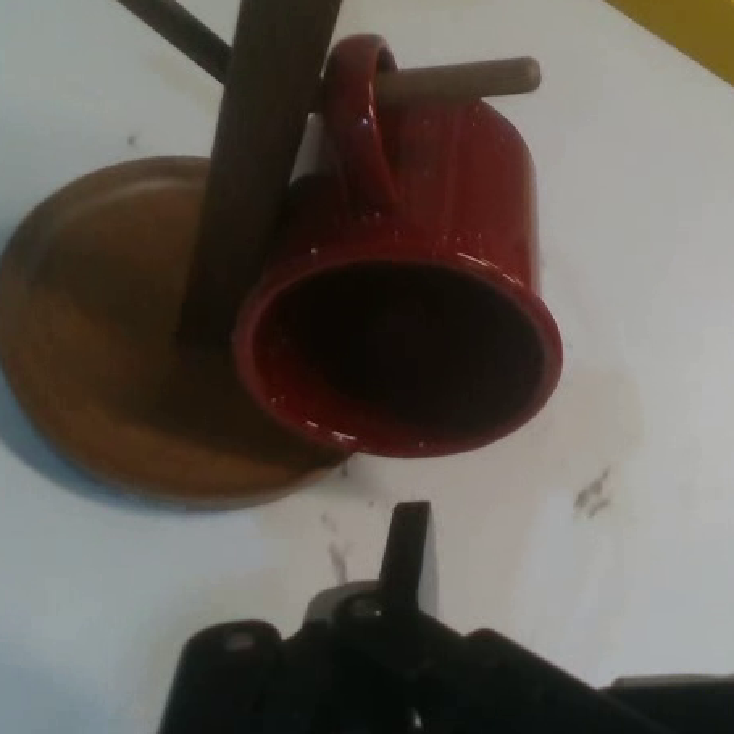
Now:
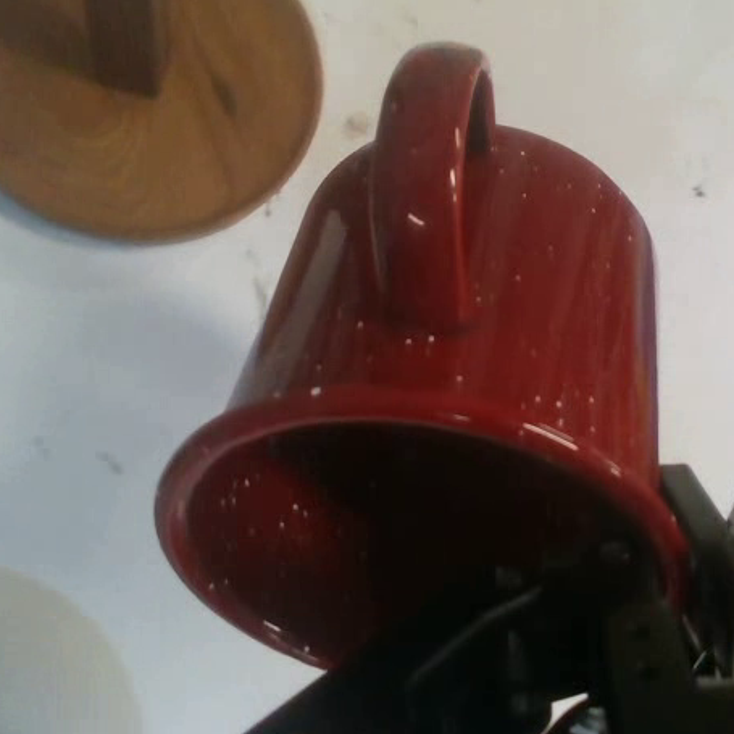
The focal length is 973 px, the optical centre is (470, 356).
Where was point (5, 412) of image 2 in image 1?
[34, 718]
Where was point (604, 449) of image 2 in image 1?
moved
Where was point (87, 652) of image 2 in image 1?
out of view
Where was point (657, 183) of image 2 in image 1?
[733, 440]
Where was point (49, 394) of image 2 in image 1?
[89, 694]
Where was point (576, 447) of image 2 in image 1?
moved
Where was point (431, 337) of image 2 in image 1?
moved
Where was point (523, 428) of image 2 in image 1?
moved
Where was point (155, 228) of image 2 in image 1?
[225, 487]
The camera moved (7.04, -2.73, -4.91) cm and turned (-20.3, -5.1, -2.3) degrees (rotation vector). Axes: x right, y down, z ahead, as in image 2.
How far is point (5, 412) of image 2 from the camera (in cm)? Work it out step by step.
Match in image 1: (34, 718)
Lens distortion: small
With the camera's turn undone = (34, 718) rotated by (20.3, 5.1, 2.3) degrees = (151, 338)
Shift in x = 151 − 5 = 146 px
Pixels from centre = 151 − 470 = -319 px
Depth = (focal length × move right − pixels from centre × move ahead) ÷ shift = (973 × 7.04 − (-319) × (-4.91)) ÷ 146 = (6849.92 − 1566.29) ÷ 146 = 5283.63 ÷ 146 = 36.2 cm
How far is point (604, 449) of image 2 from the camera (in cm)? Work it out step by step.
Match in image 1: it moved, so can't triangulate
Depth ≈ 14.1 cm
